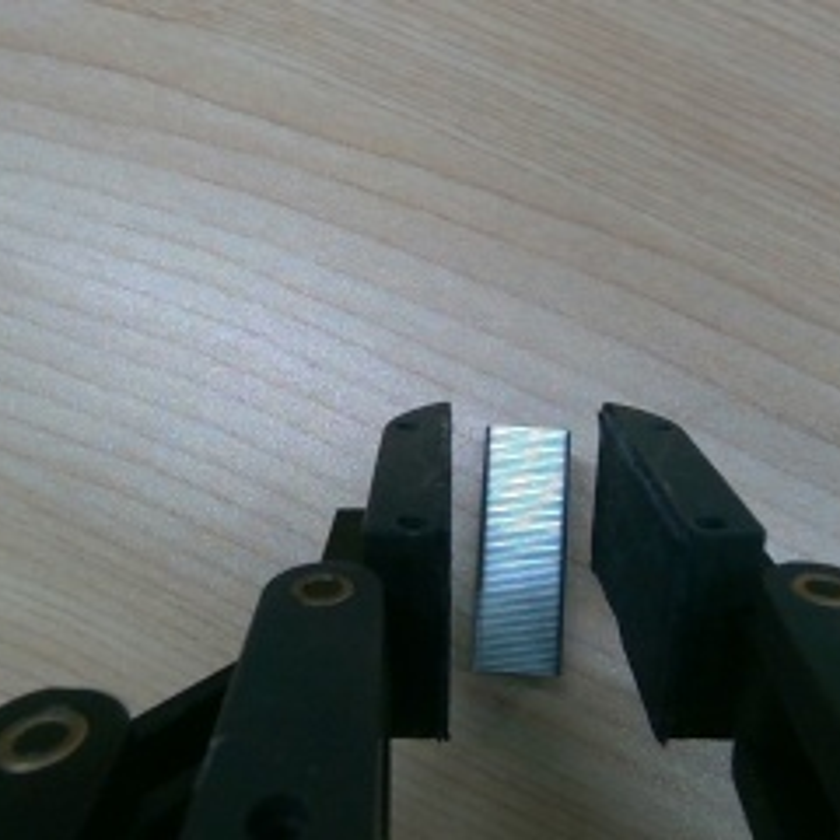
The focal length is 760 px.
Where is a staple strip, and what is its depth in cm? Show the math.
Pixel: (523, 551)
Endpoints: (515, 673), (528, 428)
Size in the image = sqrt((528 - 515)^2 + (673 - 428)^2) = 245 px
Real size: about 3.4 cm
Distance = focal length * real size / size in the image = 760 * 3.4 / 245 = 10.5 cm
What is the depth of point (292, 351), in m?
0.128
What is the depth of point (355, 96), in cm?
14.0
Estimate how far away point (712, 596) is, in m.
0.073
